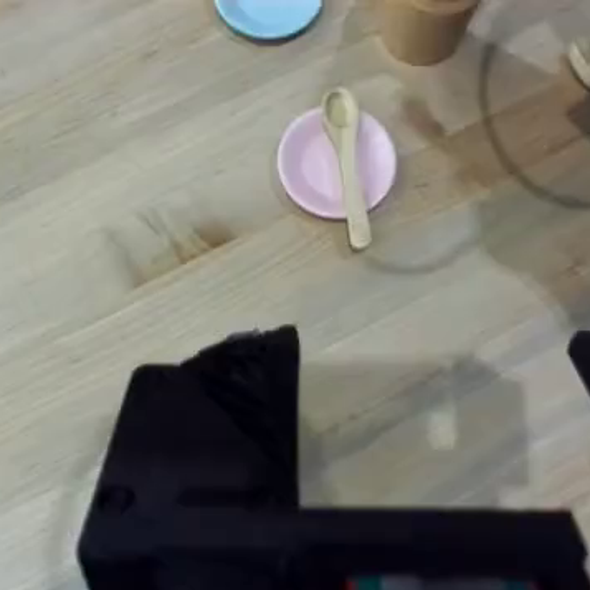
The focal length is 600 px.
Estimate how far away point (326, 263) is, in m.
0.400
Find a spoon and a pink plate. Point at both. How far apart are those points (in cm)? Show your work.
Spoon: at (341, 109), depth ≈ 40.3 cm
Pink plate: at (308, 162), depth ≈ 40.7 cm
Offset in the image plane ≈ 4.1 cm
Depth offset = 40.7 − 40.3 = 0.4 cm
Distance = √(offset in the image plane² + depth offset²) = √(4.1² + 0.4²) = 4.1 cm
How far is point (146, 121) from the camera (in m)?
0.414
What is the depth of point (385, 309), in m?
0.396
